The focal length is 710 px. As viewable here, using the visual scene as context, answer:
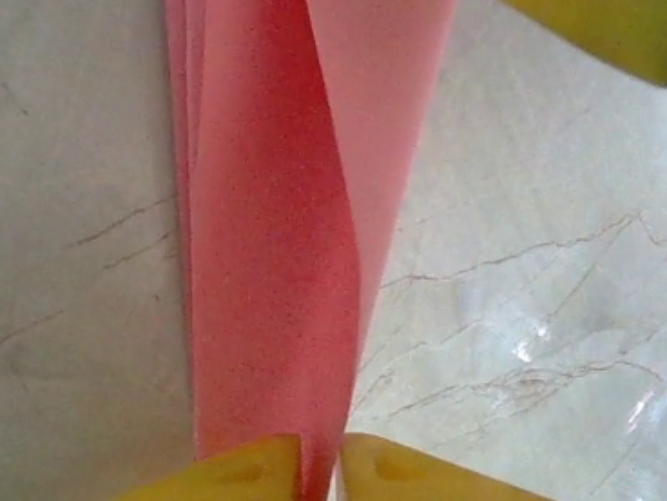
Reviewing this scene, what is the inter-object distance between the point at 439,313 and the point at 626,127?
65mm

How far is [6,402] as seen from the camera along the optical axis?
7.7 cm

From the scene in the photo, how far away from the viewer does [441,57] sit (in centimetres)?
11.0

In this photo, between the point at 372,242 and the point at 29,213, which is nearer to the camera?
the point at 29,213

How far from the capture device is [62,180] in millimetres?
75

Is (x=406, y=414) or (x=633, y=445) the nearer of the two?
(x=406, y=414)

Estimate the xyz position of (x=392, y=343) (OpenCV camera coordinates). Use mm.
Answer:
(10, 15, 119)

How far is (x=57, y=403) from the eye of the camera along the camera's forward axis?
8.1cm

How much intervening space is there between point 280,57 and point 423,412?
73mm

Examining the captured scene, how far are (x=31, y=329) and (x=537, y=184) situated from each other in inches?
3.76

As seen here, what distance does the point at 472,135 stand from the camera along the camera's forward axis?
0.12m

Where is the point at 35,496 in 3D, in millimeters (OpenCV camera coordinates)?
(-34, 28, 83)

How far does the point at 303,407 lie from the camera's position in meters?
0.10

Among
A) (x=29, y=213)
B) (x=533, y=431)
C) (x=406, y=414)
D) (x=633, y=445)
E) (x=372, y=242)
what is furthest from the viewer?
(x=633, y=445)

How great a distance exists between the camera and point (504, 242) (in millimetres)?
134

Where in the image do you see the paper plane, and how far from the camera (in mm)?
(269, 182), 89 mm

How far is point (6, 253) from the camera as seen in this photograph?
2.88 inches
